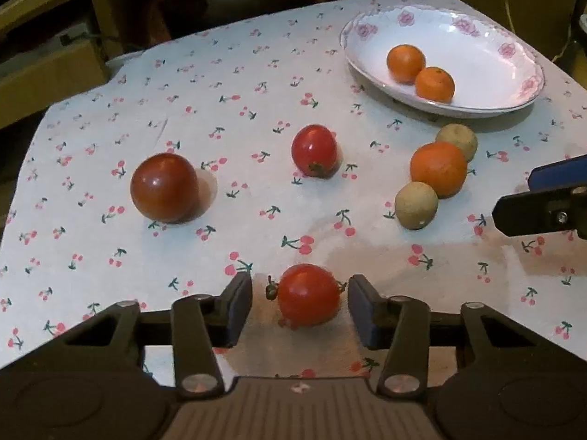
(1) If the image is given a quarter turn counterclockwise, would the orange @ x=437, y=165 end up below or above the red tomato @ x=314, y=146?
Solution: above
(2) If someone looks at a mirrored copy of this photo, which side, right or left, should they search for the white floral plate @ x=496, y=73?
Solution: left
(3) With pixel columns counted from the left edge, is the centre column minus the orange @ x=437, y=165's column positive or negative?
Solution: negative
